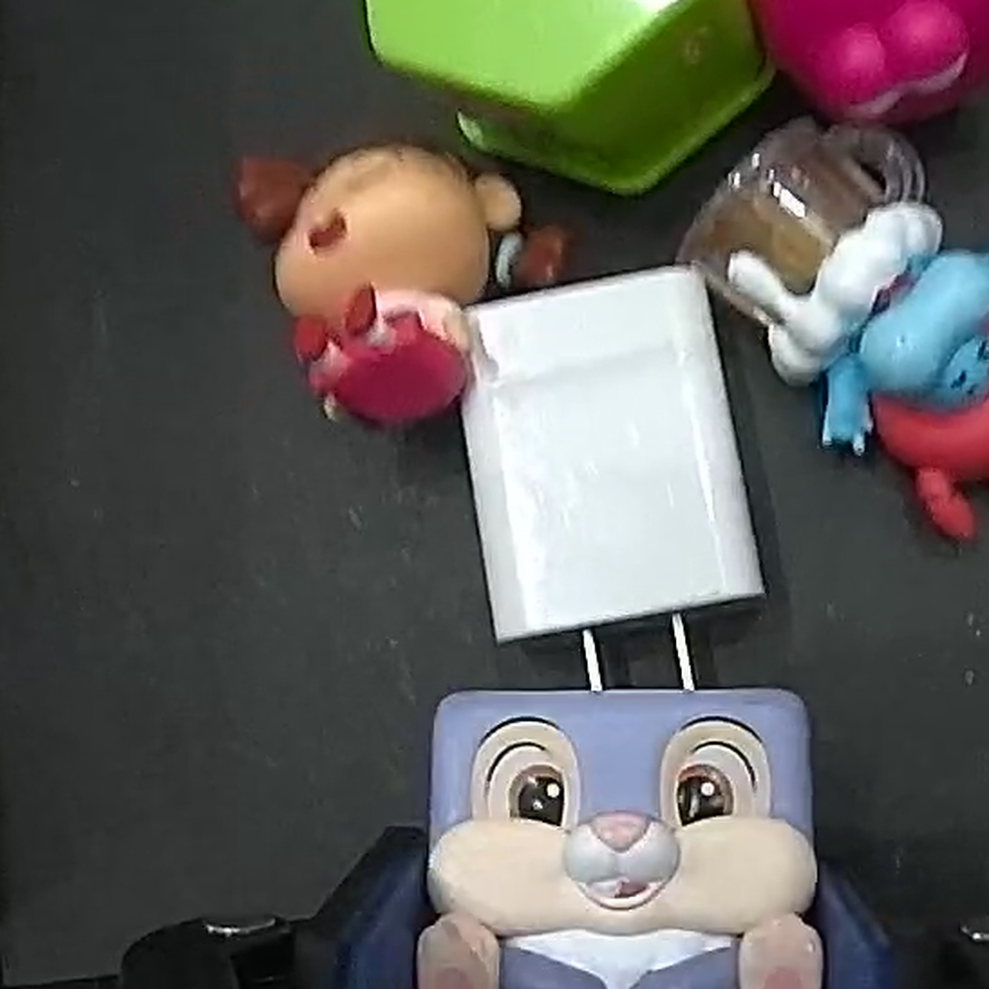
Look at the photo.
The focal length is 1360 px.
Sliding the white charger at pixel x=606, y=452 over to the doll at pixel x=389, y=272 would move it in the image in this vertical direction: up.
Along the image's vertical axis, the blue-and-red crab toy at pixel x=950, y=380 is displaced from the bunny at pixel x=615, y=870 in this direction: up.
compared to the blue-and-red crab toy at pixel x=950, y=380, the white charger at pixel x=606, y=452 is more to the left in this shot.
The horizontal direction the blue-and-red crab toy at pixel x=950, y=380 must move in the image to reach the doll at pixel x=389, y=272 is left.
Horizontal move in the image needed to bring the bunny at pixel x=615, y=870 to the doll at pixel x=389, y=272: left.
